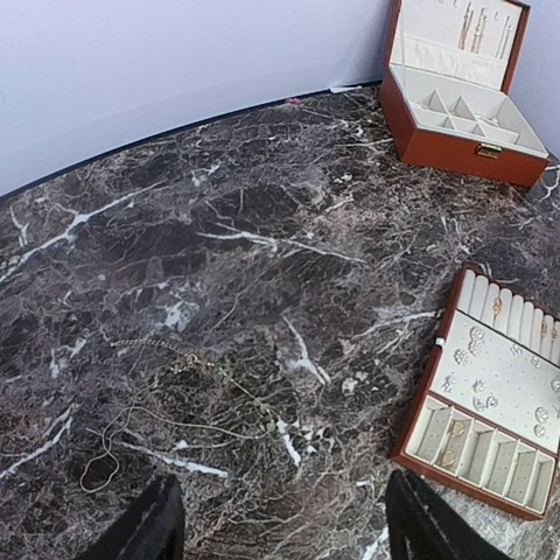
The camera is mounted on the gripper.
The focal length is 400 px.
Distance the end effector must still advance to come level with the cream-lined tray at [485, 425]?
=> 15.5 cm
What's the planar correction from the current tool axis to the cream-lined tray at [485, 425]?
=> Right 17.2 cm, down 14.1 cm
